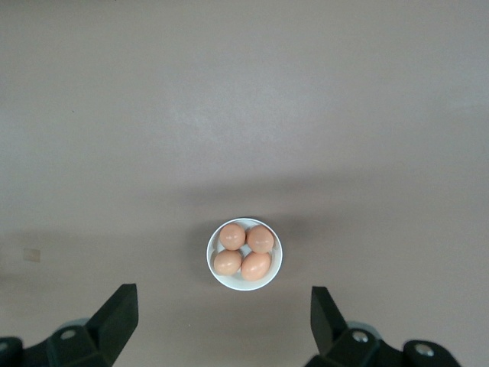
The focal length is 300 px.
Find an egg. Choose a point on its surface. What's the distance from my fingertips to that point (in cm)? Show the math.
Where the fingertips would meet: at (226, 292), depth ≈ 16.4 cm
Egg: at (255, 267), depth ≈ 46.7 cm
Ahead = object depth - fingertip depth = 46.7 - 16.4 = 30.3 cm
Right of the fingertips ≈ 2.5 cm
Down from the fingertips ≈ 7.0 cm
Total distance = √(ahead² + right² + down²) = √(30.3² + 2.5² + 7.0²) = 31.2 cm
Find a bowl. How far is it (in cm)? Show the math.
Location: (234, 282)
Opposite edges: (206, 254), (282, 254)
Apparent size = 282 - 206 = 76 px
Real size ≈ 12.2 cm
Depth = focal length · real size / apparent size = 300 · 12.2 / 76 = 48.2 cm
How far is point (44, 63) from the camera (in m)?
0.47
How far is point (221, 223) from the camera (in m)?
0.51
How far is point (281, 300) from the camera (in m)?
0.52
